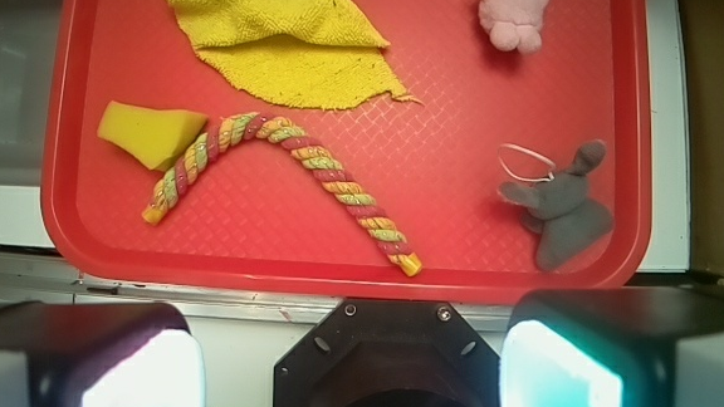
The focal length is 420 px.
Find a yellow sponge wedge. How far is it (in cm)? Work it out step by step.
Pixel: (147, 135)
Opposite edges: (146, 167), (153, 109)
Span in pixels = √((153 − 146)² + (167 − 109)²) = 58 px
Actual span ≈ 3.9 cm
Distance from the camera = focal length × actual span ÷ span in pixels = 420 × 3.9 ÷ 58 = 28.2 cm
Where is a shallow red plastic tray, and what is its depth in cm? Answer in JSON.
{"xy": [456, 249], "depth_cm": 27.9}
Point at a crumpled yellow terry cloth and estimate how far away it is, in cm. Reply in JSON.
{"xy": [273, 38], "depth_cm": 28.9}
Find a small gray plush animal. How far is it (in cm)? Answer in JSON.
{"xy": [563, 211], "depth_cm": 24.6}
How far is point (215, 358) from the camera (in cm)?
29.0
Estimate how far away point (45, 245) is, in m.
0.313
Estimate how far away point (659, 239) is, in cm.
27.6
